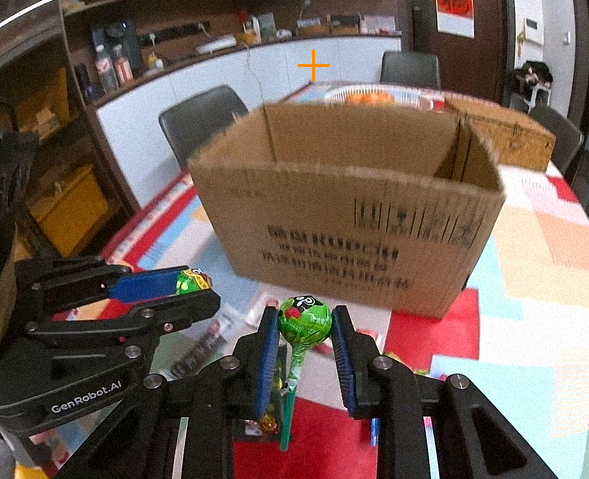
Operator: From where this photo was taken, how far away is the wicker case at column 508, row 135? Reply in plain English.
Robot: It's about 34.5 centimeters away.
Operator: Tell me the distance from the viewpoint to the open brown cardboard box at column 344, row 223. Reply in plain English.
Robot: Looks like 17.1 centimeters.
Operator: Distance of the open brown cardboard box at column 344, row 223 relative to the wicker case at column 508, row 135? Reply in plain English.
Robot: It's about 45.9 centimeters.
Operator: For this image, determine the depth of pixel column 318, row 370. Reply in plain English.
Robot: Its depth is about 20.4 centimeters.
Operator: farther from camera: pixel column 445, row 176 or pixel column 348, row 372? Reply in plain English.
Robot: The farther one is pixel column 445, row 176.
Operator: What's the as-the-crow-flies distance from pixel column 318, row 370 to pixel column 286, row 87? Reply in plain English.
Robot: It comes to 202.9 centimeters.
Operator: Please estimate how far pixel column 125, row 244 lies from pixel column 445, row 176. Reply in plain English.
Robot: About 47.9 centimeters.
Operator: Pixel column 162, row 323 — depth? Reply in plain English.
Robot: It's 10.3 centimeters away.
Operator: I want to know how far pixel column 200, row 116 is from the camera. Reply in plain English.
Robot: Roughly 80.9 centimeters.
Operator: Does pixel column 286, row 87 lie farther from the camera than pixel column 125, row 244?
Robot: yes
